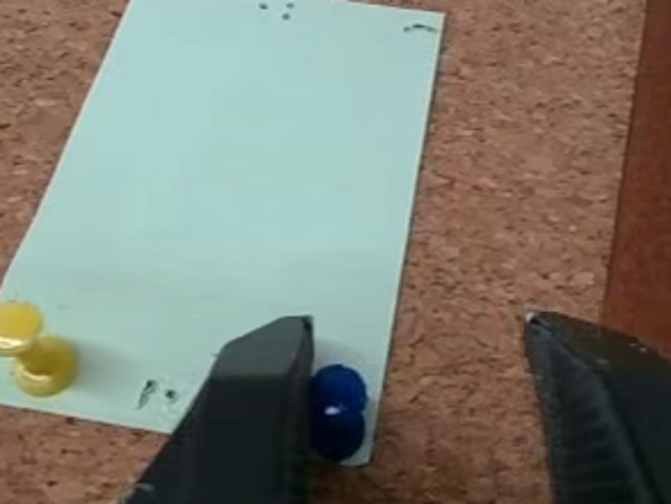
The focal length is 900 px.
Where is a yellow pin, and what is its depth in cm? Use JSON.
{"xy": [26, 349], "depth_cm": 10.1}
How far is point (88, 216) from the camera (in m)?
0.124
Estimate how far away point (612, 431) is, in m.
0.073
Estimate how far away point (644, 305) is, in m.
0.114
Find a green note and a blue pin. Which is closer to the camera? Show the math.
Green note: pixel (239, 205), depth ~ 12.5 cm
Blue pin: pixel (337, 408), depth ~ 10.2 cm
Comparison: 10.2 < 12.5
Closer: blue pin
